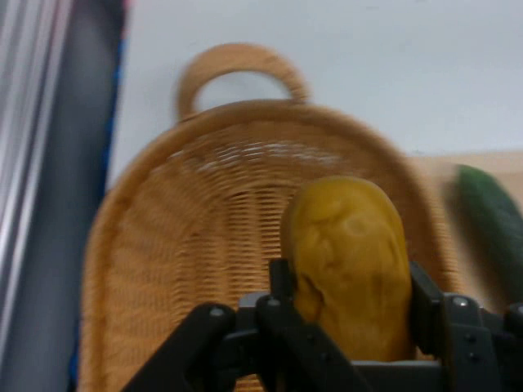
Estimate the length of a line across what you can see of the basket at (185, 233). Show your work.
Real size ≈ 25.3 cm
Edge pixels: (89, 240), (397, 152)
Size in the image = √((397 - 89)² + (240 - 152)²) = 320 px
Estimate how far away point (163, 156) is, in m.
0.41
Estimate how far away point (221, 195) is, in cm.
44.7
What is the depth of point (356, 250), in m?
0.15
